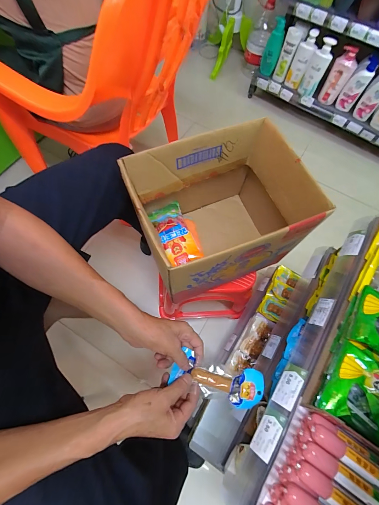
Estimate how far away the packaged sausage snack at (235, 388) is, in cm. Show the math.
Edge pixels: (172, 365), (263, 395)
Actual size ≈ 17.1 cm
Apparent size = √((263 - 172)² + (395 - 365)²) = 96 px
Focal length ≈ 250 px
Depth = focal length · actual size / apparent size = 250 · 17.1 / 96 = 44.5 cm
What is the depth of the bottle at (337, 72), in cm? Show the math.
Edge pixels: (357, 47), (320, 102)
Actual size ≈ 31.0 cm
Apparent size = √((357 - 320)² + (102 - 47)²) = 66 px
Depth = focal length · actual size / apparent size = 250 · 31.0 / 66 = 117.4 cm
